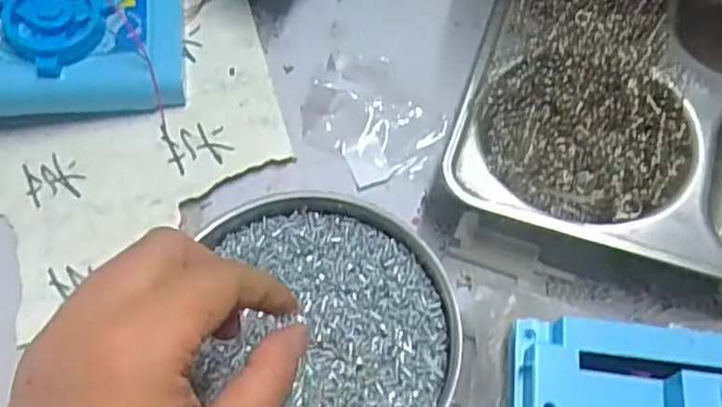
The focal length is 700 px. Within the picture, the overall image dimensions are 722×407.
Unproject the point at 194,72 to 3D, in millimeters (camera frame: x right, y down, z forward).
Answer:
(-94, -74, 393)

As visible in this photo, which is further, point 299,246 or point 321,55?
point 321,55

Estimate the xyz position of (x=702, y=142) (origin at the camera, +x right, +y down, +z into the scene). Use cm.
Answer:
(15.8, -2.8, 32.3)

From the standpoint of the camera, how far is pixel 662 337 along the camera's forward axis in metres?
0.26

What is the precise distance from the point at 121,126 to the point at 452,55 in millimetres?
188

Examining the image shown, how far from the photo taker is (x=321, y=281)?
1.082 ft

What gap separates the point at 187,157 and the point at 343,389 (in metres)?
0.15

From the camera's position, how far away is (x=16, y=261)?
345 mm

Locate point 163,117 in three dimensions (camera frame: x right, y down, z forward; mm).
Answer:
(-107, -47, 378)

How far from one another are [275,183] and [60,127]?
12.4 centimetres

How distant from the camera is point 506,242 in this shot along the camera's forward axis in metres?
0.34

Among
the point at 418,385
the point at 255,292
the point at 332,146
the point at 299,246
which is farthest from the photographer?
the point at 332,146

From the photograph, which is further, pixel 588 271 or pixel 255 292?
pixel 588 271

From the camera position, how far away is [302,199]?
34.2cm

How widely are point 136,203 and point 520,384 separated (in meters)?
0.21

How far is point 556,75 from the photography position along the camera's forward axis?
1.107 ft

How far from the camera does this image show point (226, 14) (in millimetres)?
412

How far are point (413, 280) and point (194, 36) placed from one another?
196 mm

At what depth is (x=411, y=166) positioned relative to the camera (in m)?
0.37

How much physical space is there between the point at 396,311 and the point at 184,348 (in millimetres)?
126

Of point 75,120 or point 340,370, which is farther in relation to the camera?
point 75,120

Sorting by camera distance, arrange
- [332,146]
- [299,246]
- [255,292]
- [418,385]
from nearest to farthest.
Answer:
[255,292], [418,385], [299,246], [332,146]

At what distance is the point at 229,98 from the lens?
1.261 feet
